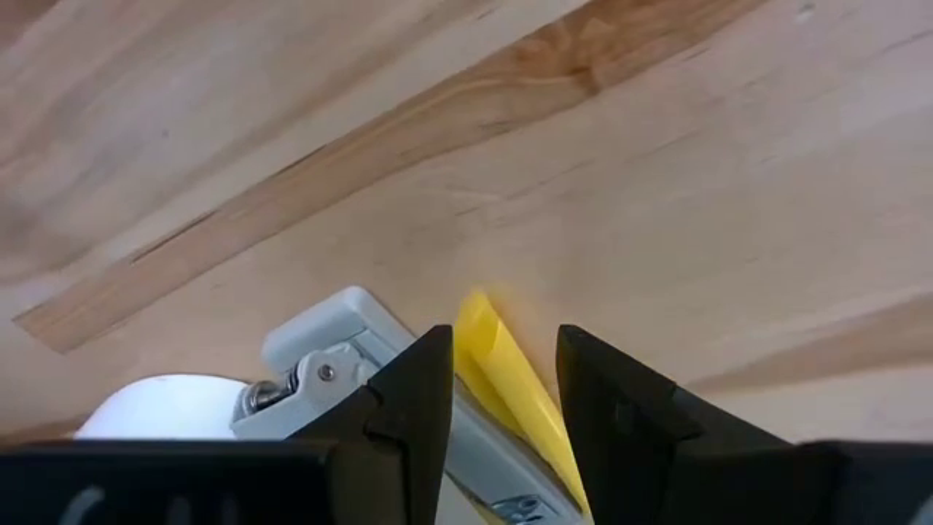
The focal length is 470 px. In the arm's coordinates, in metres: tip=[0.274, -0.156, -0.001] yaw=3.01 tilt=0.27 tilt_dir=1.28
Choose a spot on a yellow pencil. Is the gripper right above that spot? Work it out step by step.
Yellow pencil: at (496, 363)
Going straight down, the gripper lands at: (511, 316)
Offset right in the image ≈ -0.004 m
Offset up in the image ≈ -0.011 m
Image right, in the arm's axes = (cos(yaw), sin(yaw)) = (cos(3.01), sin(3.01)) = (-0.991, 0.131)
Image up, in the arm's axes = (-sin(yaw), cos(yaw)) = (-0.131, -0.991)
Move = offset right × image right + offset up × image up = -0.004 × (-0.991, 0.131) + (-0.011) × (-0.131, -0.991) = (0.005, 0.010) m
Target = tip + move = (0.274, -0.156) + (0.005, 0.010) = (0.279, -0.146) m
Length of the move = √(0.005² + 0.010²) = 0.011 m
Lined up (within 0.02 m)? 0.011 < 0.02, so yes
